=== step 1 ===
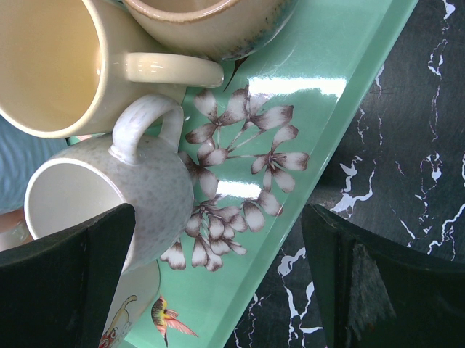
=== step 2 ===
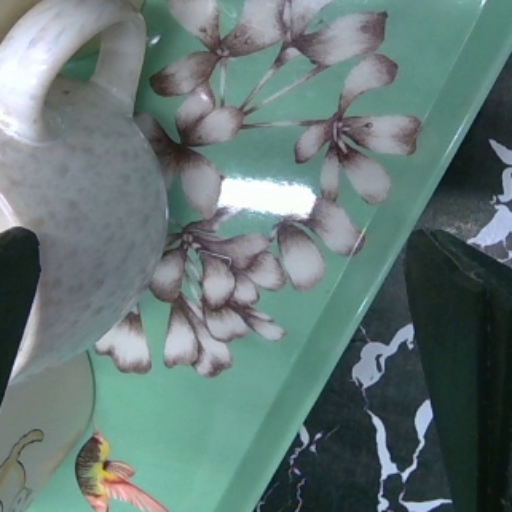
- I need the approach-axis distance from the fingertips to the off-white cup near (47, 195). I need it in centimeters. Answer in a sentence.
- Looking down the gripper's axis, the fingertips are behind the off-white cup near (47, 195) by 1.4cm.
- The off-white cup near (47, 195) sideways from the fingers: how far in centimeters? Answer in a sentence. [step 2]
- The sideways correction needed to align the end effector with the off-white cup near (47, 195) is 4.4cm left.
